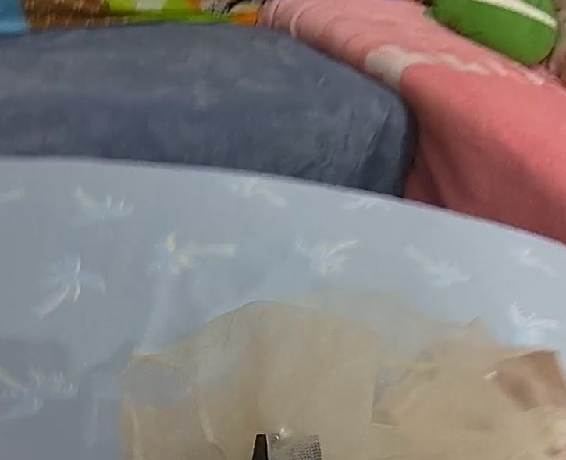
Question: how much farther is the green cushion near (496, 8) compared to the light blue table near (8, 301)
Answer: 76.5 cm.

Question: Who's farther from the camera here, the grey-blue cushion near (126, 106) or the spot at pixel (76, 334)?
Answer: The grey-blue cushion near (126, 106).

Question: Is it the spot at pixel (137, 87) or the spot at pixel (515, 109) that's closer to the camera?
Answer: The spot at pixel (137, 87).

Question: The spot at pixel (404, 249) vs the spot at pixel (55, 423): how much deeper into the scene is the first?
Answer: 16.6 cm.

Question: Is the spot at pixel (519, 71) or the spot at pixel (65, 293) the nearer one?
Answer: The spot at pixel (65, 293).

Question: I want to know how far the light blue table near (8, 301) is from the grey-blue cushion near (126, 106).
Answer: 29.9 cm.

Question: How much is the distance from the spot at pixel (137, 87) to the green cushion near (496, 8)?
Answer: 91.6 cm.

